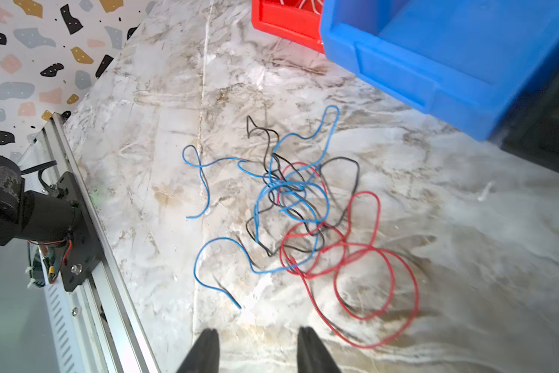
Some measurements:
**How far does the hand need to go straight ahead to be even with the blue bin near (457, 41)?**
197 mm

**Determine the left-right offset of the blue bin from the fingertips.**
right: 176 mm

